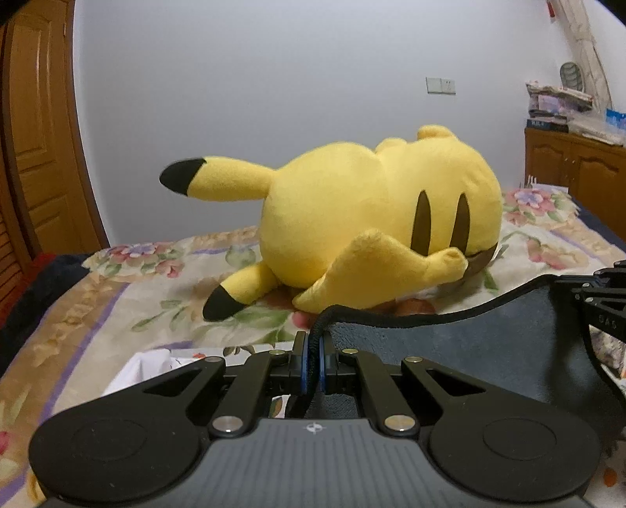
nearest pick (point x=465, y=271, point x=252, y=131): point x=465, y=271
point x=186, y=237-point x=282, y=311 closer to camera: point x=282, y=311
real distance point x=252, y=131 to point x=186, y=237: 67.0cm
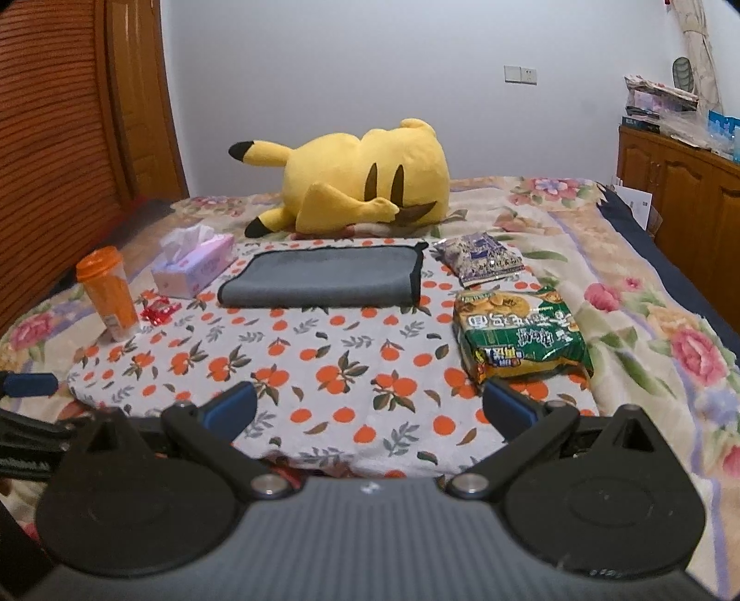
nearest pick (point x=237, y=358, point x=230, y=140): point x=237, y=358
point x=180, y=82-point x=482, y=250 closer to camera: point x=482, y=250
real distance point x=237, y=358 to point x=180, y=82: 207.3cm
